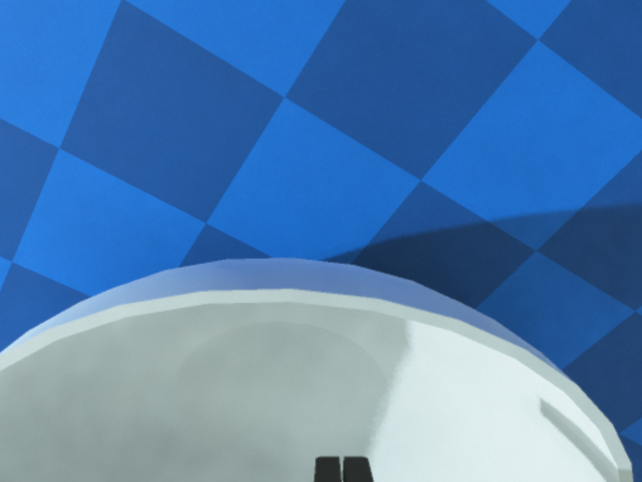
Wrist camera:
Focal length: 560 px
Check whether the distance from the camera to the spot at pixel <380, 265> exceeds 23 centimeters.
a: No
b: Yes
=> a
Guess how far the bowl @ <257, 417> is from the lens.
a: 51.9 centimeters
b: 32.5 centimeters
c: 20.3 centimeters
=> c
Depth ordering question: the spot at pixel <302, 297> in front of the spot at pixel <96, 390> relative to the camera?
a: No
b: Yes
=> b
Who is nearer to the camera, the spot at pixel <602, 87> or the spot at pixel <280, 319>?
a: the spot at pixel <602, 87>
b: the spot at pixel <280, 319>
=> a
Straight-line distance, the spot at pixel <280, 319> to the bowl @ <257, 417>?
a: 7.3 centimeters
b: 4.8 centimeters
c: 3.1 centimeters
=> b
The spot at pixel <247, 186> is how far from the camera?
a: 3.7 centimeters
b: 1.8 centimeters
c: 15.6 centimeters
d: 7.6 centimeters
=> c
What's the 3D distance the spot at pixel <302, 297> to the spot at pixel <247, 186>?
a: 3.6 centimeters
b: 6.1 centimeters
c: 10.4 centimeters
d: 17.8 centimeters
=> b
